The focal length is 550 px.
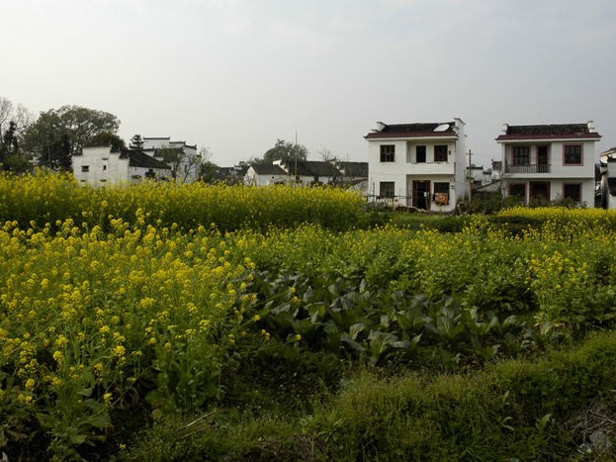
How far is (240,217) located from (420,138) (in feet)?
88.0

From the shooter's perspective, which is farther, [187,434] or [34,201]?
[34,201]

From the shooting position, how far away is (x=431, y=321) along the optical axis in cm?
500

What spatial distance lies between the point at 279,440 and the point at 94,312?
5.04ft

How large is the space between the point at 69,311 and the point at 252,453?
4.37ft

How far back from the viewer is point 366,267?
290 inches

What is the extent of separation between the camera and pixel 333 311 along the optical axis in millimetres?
5023

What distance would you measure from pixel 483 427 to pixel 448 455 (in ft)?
1.23

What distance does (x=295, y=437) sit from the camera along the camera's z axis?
10.6 feet

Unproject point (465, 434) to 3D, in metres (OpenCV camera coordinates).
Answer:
(1.01, 1.31, 3.56)

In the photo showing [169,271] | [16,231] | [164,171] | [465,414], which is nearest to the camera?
[465,414]

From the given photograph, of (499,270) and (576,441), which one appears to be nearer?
(576,441)

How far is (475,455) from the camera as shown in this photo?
3439mm

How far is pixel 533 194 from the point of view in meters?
36.6

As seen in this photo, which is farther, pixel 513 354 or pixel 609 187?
pixel 609 187

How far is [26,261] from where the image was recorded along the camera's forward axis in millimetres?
4391

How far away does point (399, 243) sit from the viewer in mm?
8779

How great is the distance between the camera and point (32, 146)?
5455 centimetres

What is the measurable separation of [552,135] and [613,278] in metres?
31.6

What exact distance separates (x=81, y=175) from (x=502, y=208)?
30.3 metres

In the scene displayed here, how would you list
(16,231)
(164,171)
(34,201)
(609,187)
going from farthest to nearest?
1. (164,171)
2. (609,187)
3. (34,201)
4. (16,231)

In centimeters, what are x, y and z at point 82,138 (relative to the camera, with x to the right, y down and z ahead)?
(-2366, -976, 5814)

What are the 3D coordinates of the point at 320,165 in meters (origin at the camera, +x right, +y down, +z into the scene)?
(1.29, -6.54, 55.44)
